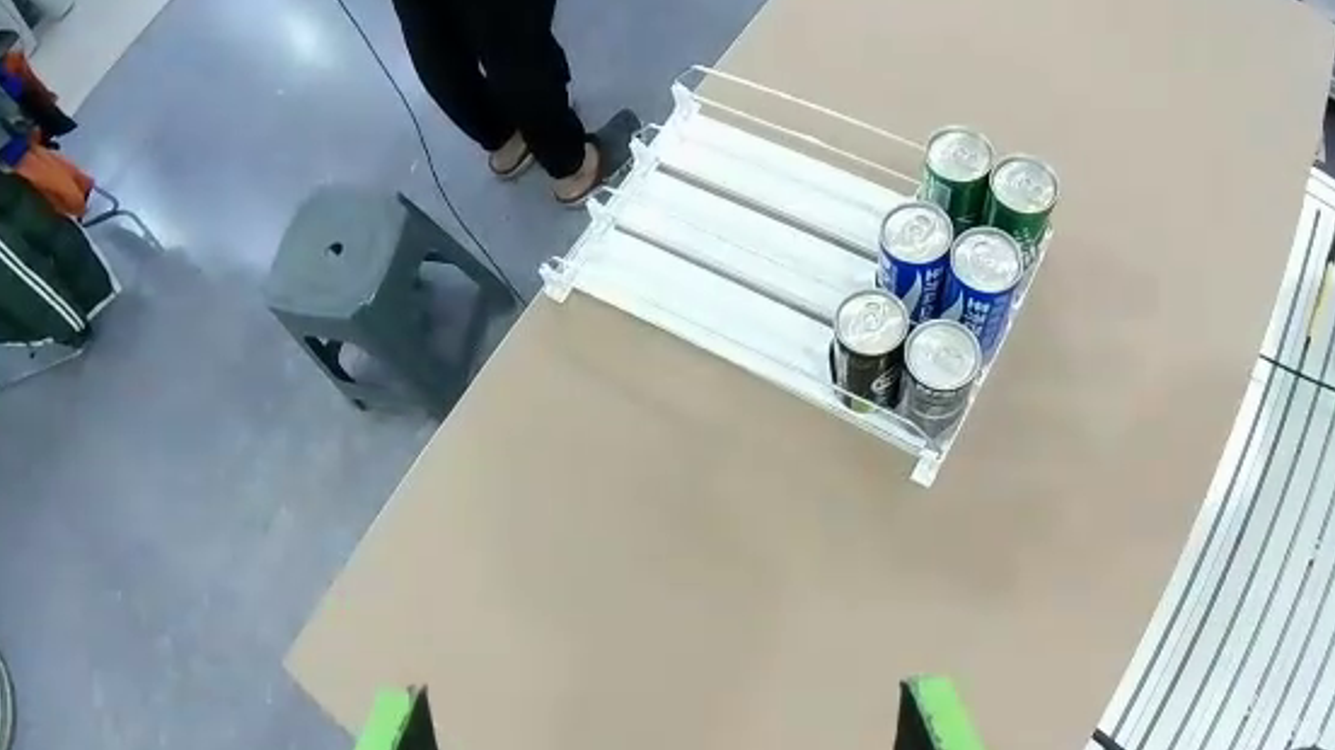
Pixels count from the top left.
**A hand reaching in from which edge of the photo is less likely to knock the blue beverage can @ column 915, row 233, right or left?**
left

**Should the operator aim the camera further left or right to frame the blue beverage can @ column 915, row 233 in the middle?**
right

